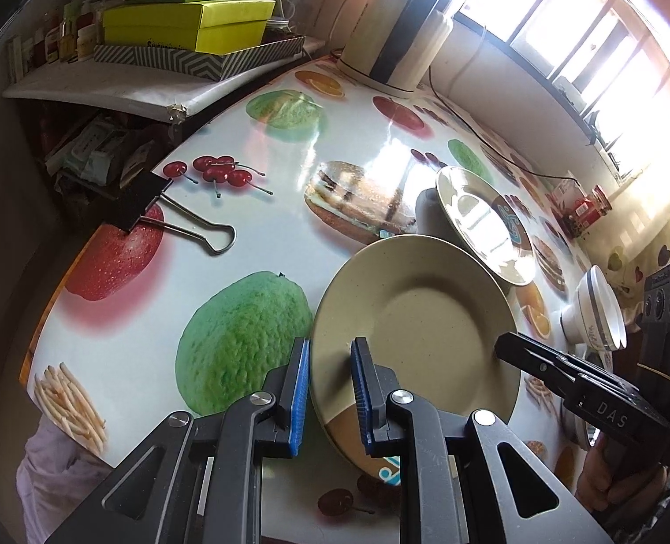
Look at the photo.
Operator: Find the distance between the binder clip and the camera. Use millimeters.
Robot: 150
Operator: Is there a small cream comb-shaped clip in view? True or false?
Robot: False
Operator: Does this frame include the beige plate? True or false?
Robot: True
